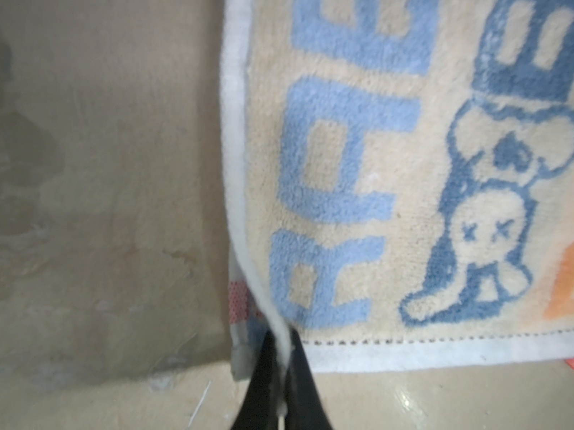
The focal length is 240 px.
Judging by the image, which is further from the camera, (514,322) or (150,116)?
(514,322)

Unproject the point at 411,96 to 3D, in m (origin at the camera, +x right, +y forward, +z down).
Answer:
(0.038, 0.073, -0.034)

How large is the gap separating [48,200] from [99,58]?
4.2cm

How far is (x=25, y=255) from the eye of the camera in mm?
75

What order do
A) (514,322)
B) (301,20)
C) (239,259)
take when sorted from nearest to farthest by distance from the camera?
(301,20), (239,259), (514,322)

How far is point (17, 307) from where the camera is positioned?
0.08 metres

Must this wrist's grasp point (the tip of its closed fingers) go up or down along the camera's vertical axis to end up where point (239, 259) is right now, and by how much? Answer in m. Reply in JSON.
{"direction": "up", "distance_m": 0.034}

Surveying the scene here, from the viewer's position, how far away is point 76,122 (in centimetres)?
6.8

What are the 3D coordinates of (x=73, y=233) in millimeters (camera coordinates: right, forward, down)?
(-68, 76, 5)

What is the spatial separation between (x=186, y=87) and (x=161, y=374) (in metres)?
0.10

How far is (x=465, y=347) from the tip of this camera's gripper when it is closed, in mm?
82

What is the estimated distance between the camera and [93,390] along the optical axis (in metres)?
0.09

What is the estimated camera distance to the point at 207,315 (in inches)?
3.60

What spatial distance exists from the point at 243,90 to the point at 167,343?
0.09 metres

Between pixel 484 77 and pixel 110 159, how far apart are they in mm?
118

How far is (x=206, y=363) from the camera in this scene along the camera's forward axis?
97 millimetres

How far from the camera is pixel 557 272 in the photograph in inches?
4.00

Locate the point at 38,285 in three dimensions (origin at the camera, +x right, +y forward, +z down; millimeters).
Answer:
(-81, 78, 21)

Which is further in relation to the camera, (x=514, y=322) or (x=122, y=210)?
(x=514, y=322)

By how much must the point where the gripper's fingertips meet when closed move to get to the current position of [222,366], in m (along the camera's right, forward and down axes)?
(-0.024, 0.003, 0.009)

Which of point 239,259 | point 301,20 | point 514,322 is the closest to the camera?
point 301,20

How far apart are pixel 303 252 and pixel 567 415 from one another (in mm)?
212

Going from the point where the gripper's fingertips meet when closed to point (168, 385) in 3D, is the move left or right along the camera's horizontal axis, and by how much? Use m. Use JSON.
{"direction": "left", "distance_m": 0.045}

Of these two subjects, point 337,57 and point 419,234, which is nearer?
point 337,57

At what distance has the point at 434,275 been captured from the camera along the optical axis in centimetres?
9.2

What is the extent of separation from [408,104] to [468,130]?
0.081 feet

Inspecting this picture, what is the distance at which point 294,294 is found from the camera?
0.291 feet
